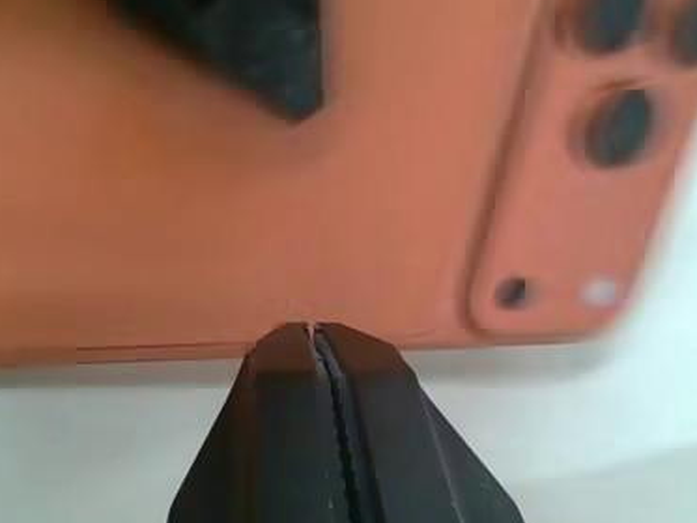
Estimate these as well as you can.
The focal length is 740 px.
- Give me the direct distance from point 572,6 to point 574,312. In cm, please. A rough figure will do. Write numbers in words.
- seven centimetres
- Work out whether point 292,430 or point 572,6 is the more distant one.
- point 572,6
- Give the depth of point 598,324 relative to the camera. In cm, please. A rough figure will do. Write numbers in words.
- seventeen centimetres
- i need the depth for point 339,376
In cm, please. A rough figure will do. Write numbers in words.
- eight centimetres
